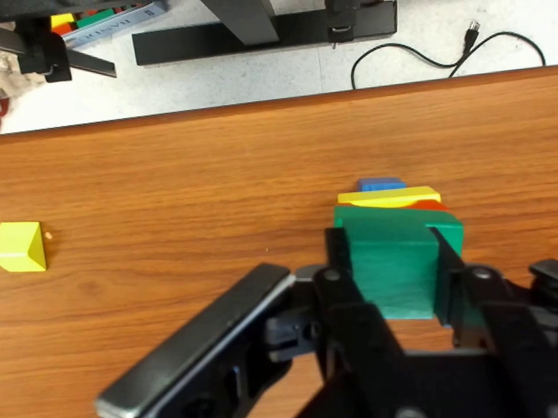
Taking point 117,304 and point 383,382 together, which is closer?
point 383,382

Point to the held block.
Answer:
(394, 273)

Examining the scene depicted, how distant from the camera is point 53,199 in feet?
1.156

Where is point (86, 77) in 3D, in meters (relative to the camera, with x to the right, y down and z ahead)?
(-0.476, -0.328, 1.110)

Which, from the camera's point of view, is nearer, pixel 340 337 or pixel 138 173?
pixel 340 337

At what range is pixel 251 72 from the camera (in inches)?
41.71

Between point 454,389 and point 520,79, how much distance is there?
0.911ft

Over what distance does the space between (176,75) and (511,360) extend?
110.5cm

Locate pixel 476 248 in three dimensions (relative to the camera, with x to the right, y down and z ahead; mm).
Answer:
(151, 30, 314)

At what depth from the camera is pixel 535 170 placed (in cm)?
29.9

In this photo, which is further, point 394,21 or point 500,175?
point 394,21

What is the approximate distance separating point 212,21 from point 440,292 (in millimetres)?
1025

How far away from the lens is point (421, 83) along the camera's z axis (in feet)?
1.002

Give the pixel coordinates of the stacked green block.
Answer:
(454,232)

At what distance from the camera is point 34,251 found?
0.346 meters

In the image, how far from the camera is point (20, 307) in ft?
1.218

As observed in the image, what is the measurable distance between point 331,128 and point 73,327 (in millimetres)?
268

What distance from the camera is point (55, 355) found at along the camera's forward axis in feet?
1.234

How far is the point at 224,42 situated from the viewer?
102.3 cm
